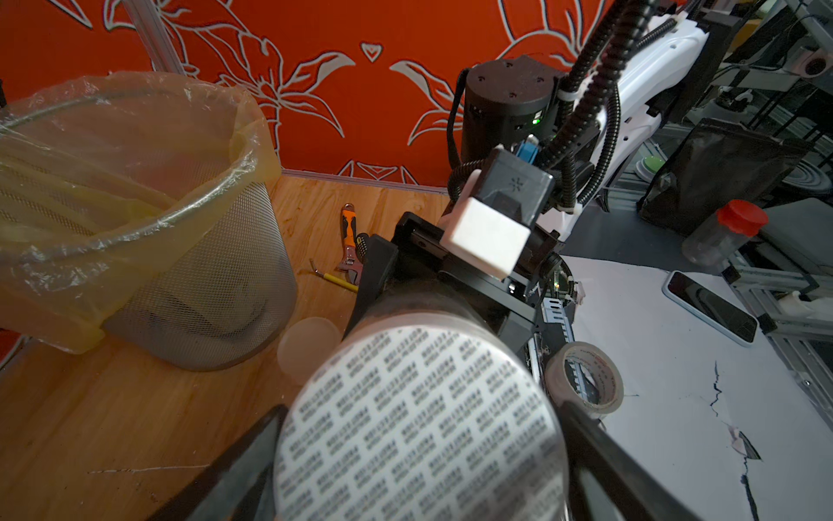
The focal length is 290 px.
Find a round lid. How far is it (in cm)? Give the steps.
Pixel: (742, 215)
Endpoints: (733, 231), (751, 203)
Size in pixels = √((751 − 733)² + (231 − 203)²) = 33 px
Physical size ≈ 6.6 cm
Depth = focal length × physical size ÷ size in pixels = 290 × 6.6 ÷ 33 = 58.0 cm
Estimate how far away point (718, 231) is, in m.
0.58
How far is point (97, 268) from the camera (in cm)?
22.3
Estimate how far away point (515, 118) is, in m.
0.20
